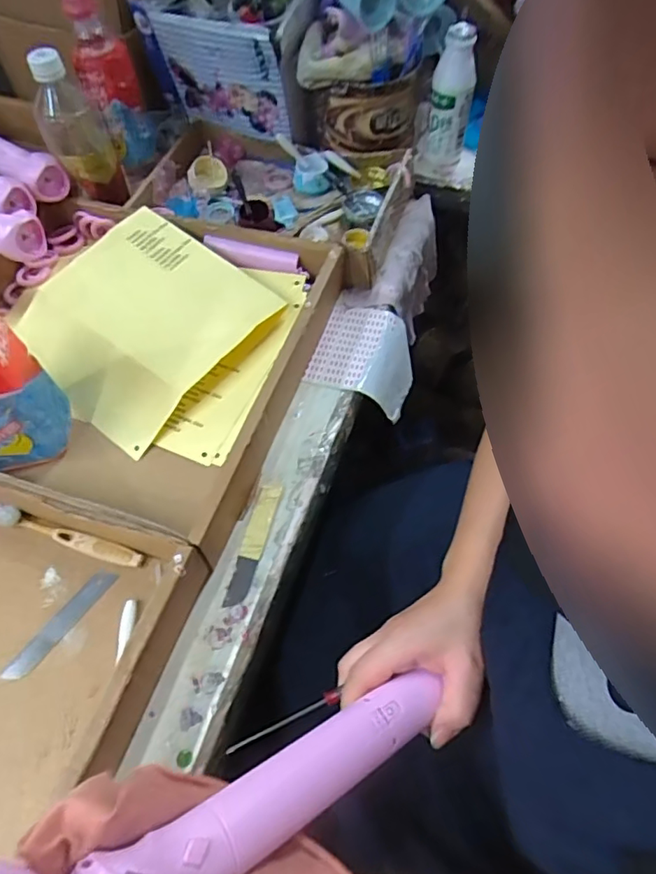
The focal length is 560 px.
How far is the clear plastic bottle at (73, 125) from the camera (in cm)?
60.2
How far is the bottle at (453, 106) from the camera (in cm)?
67.1
